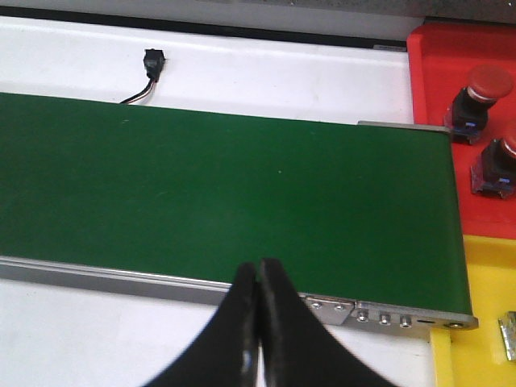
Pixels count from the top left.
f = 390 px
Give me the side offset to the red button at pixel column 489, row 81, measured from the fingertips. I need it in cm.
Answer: 20.0 cm to the right.
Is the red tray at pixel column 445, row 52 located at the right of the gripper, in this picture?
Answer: Yep.
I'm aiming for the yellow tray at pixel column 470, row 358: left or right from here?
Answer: Right.
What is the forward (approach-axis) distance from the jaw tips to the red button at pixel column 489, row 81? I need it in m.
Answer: 0.250 m.
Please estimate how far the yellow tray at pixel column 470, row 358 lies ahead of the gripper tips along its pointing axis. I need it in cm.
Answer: 13.9 cm.
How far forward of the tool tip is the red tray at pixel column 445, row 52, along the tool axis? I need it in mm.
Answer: 374 mm.
